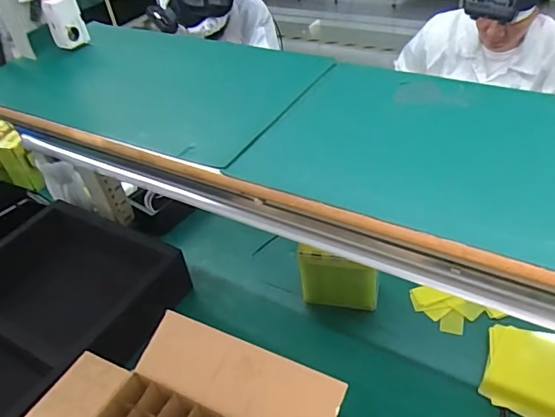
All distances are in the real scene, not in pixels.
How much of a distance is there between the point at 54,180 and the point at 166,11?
567 millimetres

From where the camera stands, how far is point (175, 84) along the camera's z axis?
0.74 metres

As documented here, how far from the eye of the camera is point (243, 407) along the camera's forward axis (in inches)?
24.70

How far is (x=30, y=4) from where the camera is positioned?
0.82m

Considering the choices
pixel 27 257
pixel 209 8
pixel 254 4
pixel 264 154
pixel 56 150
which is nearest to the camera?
pixel 264 154

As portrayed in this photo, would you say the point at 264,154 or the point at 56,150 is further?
the point at 56,150

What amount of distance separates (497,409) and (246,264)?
1.729 feet

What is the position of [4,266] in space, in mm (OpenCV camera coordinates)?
(-513, 109, 933)

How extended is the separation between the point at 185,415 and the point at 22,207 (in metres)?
0.69

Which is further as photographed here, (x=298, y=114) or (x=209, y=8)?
(x=209, y=8)

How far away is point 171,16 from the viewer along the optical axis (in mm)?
1324

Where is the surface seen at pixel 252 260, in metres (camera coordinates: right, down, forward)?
(-0.051, 0.109, 1.014)

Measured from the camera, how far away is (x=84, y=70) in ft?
2.84

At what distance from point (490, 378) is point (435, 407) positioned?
101 millimetres

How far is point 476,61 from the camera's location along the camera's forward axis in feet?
3.84

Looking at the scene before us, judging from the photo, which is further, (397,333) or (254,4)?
(254,4)

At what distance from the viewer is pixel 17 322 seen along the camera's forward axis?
0.91 meters

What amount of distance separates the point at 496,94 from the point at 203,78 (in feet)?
1.38

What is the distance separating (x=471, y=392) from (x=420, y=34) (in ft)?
2.98

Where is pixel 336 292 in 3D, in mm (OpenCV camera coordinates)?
(108, 151, 868)

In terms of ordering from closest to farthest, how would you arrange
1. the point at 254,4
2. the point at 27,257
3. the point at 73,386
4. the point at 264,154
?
1. the point at 264,154
2. the point at 73,386
3. the point at 27,257
4. the point at 254,4

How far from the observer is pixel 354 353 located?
83.5 cm

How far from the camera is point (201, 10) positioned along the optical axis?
4.169 feet
